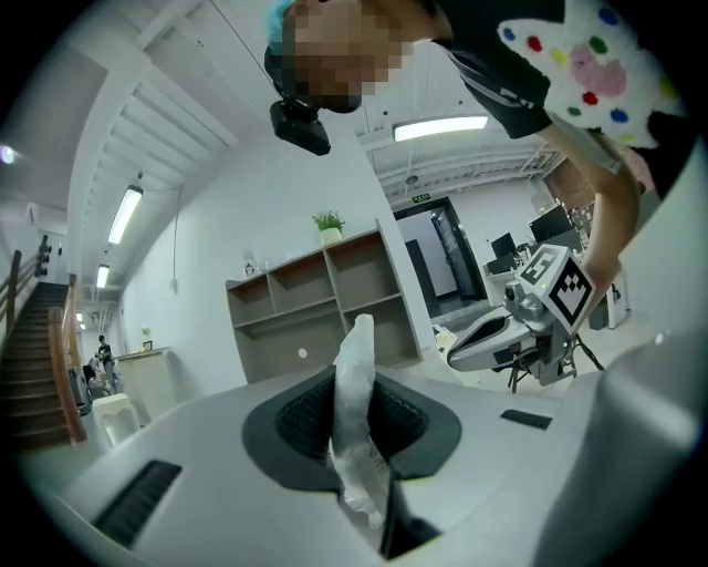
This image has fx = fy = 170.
[request] How much is the distance from the spot at pixel (x=273, y=189) to the spot at pixel (x=398, y=250)? Give it in cm. A rough figure will do.
[reply] Approx. 89cm
[request] Find the depth of the spot at pixel (x=273, y=189). Give it in cm. A rough figure will do.
[reply] Approx. 95cm
[request] Is the spot at pixel (x=401, y=163) in front of the spot at pixel (x=272, y=147), as seen from the camera?
[reply] No
